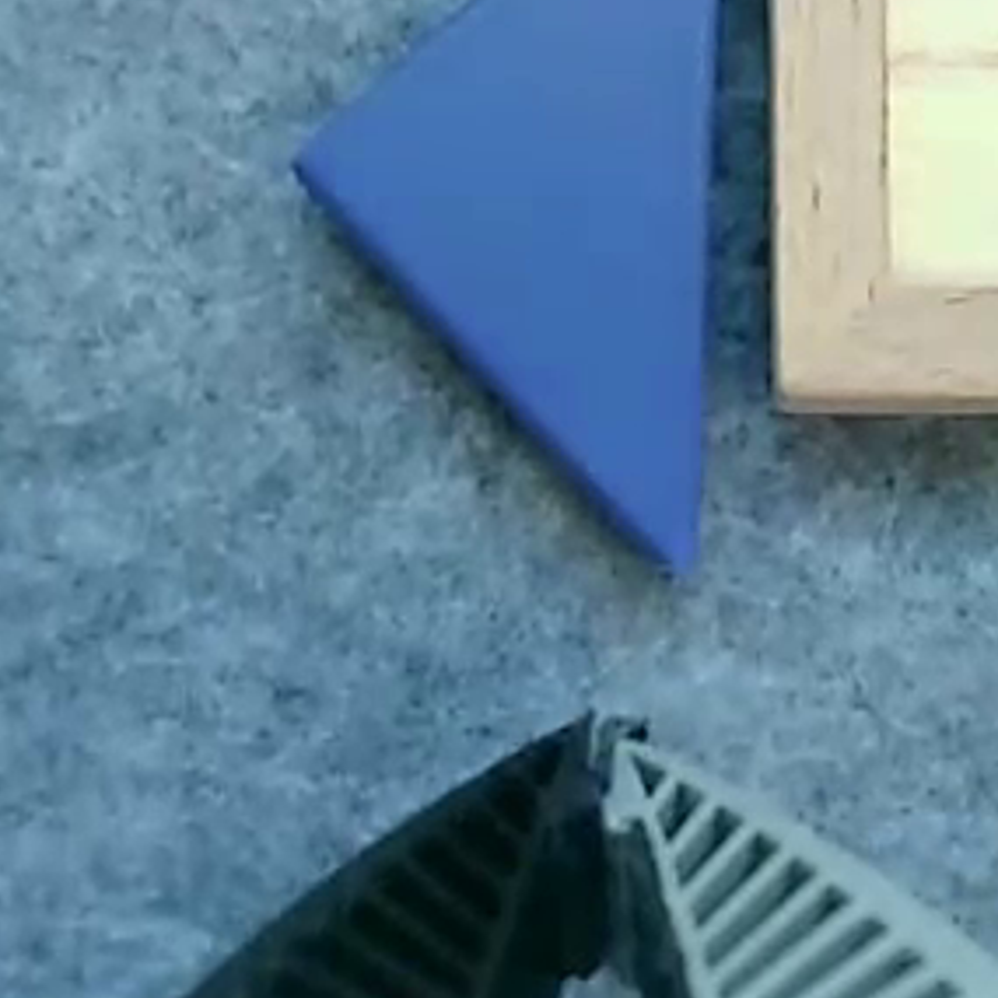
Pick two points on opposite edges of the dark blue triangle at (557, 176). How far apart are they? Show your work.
True size ≈ 3.3 cm
Opposite edges: (295, 167), (708, 182)
Size in the image = sqrt((708 - 295)^2 + (182 - 167)^2) = 413 px
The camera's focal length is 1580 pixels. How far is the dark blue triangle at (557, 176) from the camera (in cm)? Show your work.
Distance = focal length * true size / size in the image = 1580 * 3.3 / 413 = 12.6 cm
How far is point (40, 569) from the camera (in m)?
0.134
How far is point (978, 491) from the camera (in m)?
0.135
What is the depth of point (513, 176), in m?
0.127
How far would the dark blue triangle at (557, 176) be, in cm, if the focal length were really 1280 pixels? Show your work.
Distance = focal length * true size / size in the image = 1280 * 3.3 / 413 = 10.2 cm
